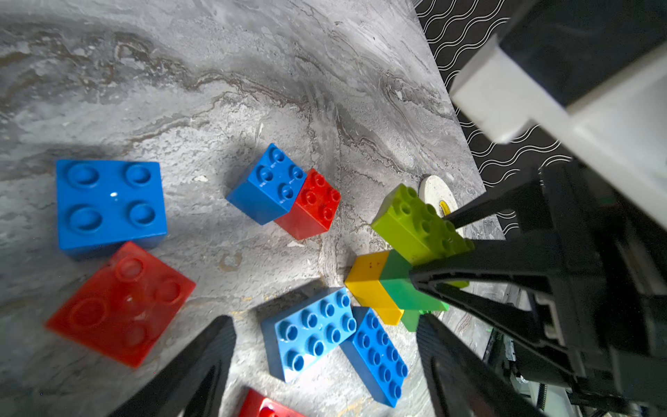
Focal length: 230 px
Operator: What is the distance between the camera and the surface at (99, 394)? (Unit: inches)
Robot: around 4.0in
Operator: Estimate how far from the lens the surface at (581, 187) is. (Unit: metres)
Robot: around 0.105m
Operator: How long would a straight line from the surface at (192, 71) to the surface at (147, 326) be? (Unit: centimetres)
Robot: around 15.7cm
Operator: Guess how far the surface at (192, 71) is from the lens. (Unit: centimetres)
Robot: around 16.9cm
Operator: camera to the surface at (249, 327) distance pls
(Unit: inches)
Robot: around 5.8in
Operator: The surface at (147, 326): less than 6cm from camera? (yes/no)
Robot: no
